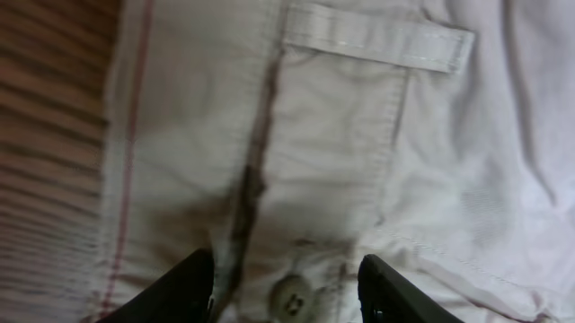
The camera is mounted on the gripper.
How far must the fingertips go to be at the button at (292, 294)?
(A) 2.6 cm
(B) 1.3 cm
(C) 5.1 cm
(B)
